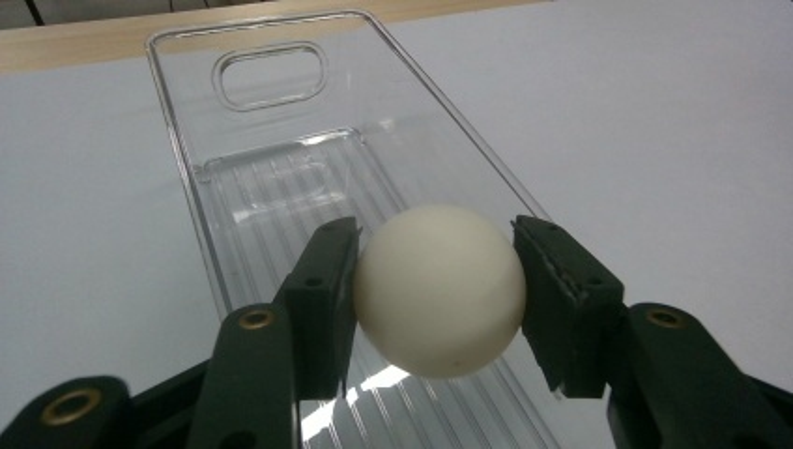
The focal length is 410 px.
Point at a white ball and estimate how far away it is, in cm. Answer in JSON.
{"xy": [436, 287], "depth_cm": 7.3}
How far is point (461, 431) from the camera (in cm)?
15.9
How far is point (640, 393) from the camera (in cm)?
6.4
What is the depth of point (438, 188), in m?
0.23
